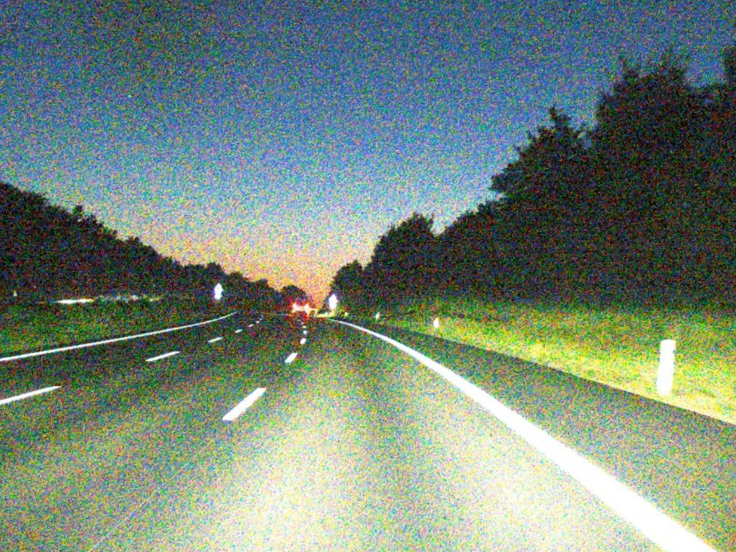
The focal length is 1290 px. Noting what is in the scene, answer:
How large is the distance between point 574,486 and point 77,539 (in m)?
4.48

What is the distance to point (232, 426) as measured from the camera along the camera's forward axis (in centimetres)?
1642

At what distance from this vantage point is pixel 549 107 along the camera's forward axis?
77.3m

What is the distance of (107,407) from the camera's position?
19.4m

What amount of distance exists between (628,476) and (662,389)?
38.8 feet

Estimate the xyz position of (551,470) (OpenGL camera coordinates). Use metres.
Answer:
(1.77, -1.78, -12.35)

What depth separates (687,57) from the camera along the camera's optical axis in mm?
50943

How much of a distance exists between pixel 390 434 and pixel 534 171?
205ft

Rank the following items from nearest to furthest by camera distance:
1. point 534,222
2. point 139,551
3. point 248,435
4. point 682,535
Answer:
point 139,551 < point 682,535 < point 248,435 < point 534,222

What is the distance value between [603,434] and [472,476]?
13.5ft

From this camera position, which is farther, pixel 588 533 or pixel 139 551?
pixel 588 533

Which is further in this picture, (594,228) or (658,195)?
(594,228)

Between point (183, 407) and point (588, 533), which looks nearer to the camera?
point (588, 533)

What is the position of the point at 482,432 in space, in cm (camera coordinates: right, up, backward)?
(142, -186, -1596)

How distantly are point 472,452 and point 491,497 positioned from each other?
3.35 meters

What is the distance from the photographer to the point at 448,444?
1455 centimetres

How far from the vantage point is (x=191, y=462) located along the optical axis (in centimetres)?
1276

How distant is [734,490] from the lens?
10.8 meters

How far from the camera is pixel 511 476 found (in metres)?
11.9

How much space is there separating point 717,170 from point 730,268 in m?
4.74

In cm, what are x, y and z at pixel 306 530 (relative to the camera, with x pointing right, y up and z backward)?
(-42, -167, -888)

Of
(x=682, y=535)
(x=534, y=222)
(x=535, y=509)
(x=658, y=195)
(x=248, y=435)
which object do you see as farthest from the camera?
(x=534, y=222)

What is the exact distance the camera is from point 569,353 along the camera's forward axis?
36.8 metres
